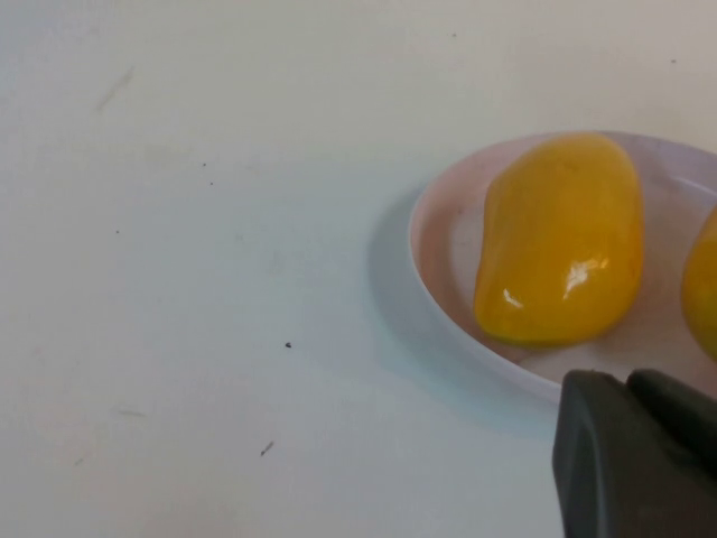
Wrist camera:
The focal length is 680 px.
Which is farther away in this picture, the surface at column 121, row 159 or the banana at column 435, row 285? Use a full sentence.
I don't see the banana anywhere in the frame.
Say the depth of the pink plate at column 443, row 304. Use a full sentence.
The distance between the lens and the pink plate at column 443, row 304 is 0.295 m.
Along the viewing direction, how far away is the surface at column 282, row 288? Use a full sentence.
The surface at column 282, row 288 appears at a camera distance of 0.310 m.
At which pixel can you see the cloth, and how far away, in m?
I'd need a view that shows the cloth, and this one doesn't.
